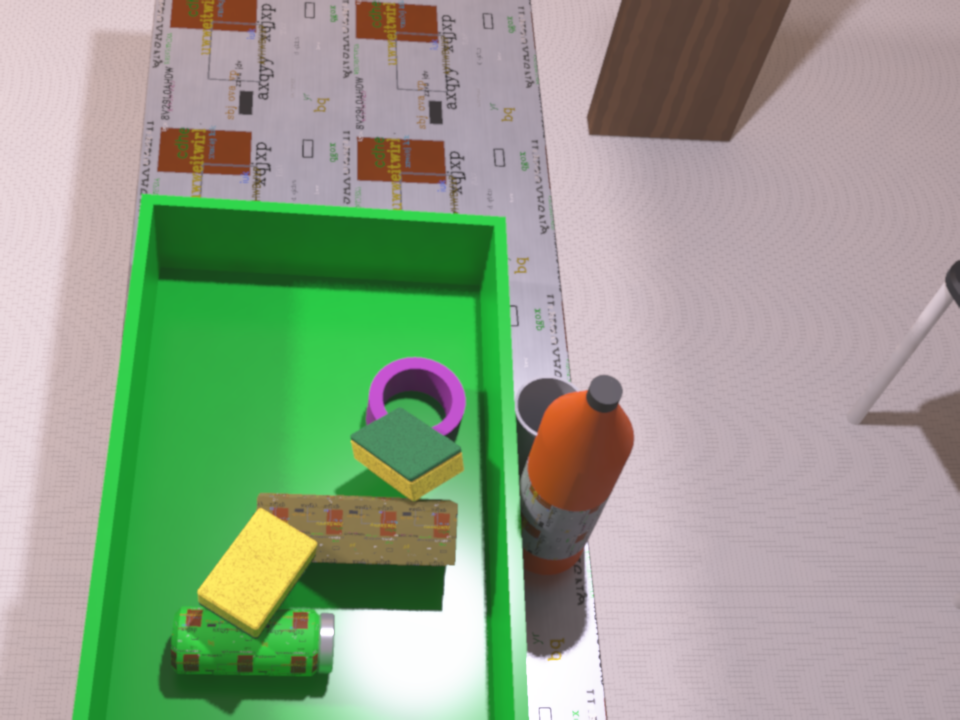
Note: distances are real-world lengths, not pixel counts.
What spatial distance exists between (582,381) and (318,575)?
3.777 ft

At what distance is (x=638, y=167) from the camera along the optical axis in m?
2.763

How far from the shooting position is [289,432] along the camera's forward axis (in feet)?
4.827

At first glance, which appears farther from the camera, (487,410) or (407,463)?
(487,410)

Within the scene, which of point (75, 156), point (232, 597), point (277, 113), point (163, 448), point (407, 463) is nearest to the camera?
point (232, 597)

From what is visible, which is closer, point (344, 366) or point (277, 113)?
point (344, 366)

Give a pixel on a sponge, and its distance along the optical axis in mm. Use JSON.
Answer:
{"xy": [257, 573], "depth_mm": 1263}

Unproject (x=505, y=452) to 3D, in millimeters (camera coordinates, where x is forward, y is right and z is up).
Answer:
(1361, 26, -93)

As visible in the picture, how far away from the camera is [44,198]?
2.520m

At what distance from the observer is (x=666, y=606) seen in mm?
2256

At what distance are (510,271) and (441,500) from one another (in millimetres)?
354

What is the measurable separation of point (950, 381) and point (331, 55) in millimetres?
1428

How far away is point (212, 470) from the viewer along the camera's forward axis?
1.435 metres

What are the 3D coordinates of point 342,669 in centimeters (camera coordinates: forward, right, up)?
(134.0, -13.6, -30.6)

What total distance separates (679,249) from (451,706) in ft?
4.926

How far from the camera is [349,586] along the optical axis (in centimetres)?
138.7

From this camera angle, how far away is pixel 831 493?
7.927 feet

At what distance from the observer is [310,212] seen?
1.486m
